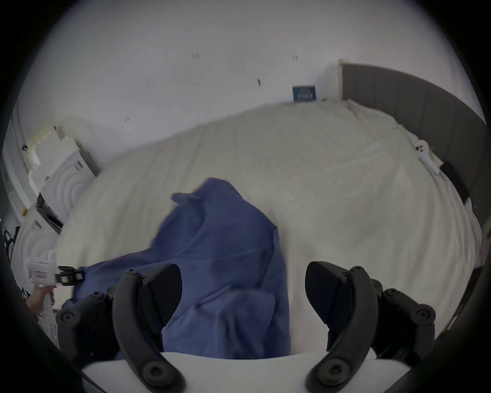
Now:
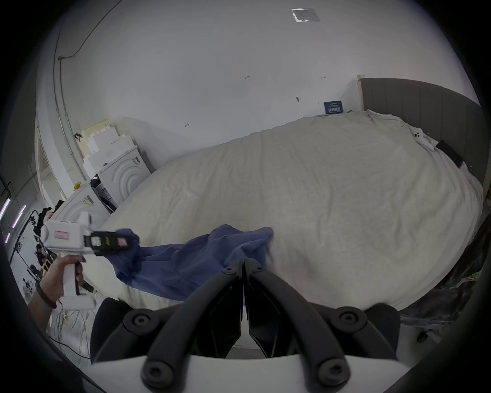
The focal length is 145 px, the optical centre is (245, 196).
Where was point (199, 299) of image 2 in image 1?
on the gripper
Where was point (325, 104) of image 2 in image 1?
[294, 88]
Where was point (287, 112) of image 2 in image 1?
[244, 98]
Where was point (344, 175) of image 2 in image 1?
[305, 245]
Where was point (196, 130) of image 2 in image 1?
[136, 124]
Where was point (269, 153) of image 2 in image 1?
[197, 168]
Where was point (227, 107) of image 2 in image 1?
[169, 94]
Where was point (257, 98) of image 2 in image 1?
[206, 81]
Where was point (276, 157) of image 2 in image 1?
[202, 180]
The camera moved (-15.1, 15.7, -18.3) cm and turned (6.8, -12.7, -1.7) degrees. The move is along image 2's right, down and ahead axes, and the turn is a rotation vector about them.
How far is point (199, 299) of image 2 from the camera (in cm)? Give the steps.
Match in image 1: it moves with the camera, so can't triangulate
Depth by eye ≈ 5.6 cm
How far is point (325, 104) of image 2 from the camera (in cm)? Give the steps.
Match in image 1: (294, 88)
Lens distortion: too large to triangulate
Depth by eye ≈ 94.6 cm
